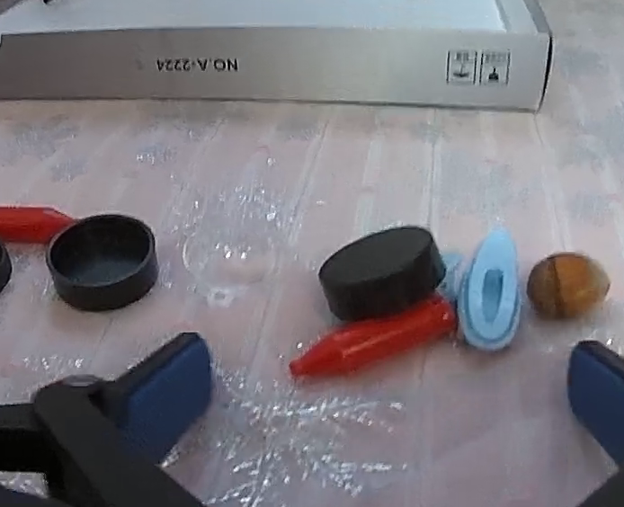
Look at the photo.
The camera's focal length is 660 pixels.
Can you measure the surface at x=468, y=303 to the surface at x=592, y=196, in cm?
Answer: 8.7 centimeters
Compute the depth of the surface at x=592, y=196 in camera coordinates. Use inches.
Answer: 8.8 inches
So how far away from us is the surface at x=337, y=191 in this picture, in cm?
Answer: 23.4 centimeters
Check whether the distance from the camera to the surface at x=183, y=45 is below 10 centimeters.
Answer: nope
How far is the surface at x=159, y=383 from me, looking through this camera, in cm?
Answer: 11.8 centimeters
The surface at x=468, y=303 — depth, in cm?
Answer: 17.0 centimeters
